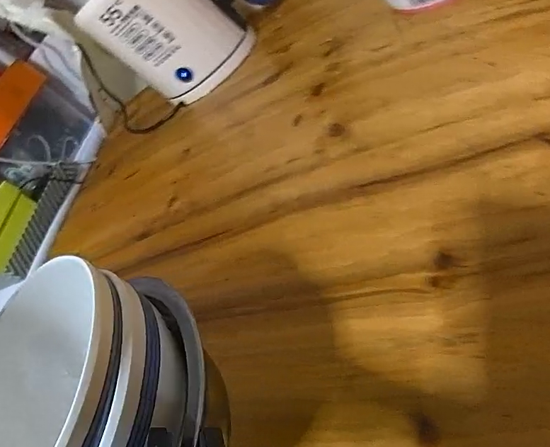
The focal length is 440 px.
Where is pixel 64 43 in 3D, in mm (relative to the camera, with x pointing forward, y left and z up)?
(721, 371, 369)

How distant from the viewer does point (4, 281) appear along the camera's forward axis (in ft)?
2.011

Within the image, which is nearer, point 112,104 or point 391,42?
point 391,42

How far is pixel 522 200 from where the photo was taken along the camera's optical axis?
0.619 feet

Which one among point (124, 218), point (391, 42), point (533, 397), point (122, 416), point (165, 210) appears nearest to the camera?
point (122, 416)

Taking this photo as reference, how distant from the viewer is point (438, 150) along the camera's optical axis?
0.239 metres

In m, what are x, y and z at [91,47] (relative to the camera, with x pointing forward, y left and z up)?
(0.627, 0.273, 0.302)

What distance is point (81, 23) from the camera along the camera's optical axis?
0.441m

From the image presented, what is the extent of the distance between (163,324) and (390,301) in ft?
0.373

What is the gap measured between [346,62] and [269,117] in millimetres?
84

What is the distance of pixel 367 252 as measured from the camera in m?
0.229

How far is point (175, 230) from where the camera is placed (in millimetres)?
365

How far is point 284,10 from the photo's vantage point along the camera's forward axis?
51.6cm

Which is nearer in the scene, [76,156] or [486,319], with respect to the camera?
[486,319]

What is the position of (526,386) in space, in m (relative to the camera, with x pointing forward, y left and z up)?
(0.141, -0.102, -0.054)

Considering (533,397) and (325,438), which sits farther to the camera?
(325,438)

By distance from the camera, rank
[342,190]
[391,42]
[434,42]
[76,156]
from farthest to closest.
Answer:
[76,156] > [391,42] > [434,42] > [342,190]

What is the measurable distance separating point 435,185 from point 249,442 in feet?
0.549

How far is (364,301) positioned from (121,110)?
2.133 ft

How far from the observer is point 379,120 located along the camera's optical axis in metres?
0.284

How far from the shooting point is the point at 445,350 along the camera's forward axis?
0.563ft

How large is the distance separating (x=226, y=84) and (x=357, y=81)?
199 mm

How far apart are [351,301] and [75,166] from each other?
642mm
